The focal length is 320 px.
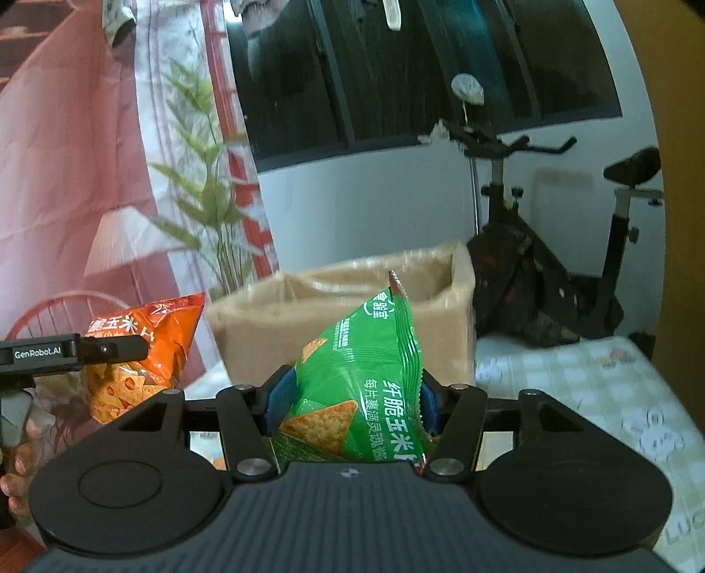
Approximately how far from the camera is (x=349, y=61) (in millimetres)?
1439

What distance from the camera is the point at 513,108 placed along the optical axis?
141.4 cm

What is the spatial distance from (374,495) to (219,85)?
108.3cm

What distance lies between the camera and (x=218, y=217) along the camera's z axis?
82.4cm

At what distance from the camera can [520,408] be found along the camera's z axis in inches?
3.06

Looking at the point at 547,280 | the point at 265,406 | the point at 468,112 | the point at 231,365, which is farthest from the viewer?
the point at 468,112

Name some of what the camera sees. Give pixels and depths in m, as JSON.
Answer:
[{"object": "green chip bag", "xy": [365, 388], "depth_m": 0.103}, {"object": "checked cloth", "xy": [586, 392], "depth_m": 0.366}, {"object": "open cardboard box", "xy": [323, 314], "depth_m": 0.296}]

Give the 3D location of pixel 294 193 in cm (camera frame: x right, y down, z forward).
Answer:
(-22.4, -39.9, 128.6)

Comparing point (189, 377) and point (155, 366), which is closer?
point (155, 366)

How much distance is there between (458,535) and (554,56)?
170.7 centimetres

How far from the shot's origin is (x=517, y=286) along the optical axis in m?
1.273

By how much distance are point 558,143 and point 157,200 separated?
4.819 feet

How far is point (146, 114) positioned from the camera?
0.604m

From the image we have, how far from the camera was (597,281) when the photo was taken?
36.04 inches

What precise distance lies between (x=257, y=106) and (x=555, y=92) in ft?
4.572

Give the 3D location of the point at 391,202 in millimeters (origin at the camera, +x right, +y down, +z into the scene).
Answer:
(192, -409, 1471)

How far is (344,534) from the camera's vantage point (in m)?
0.039

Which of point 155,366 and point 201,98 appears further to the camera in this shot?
point 201,98
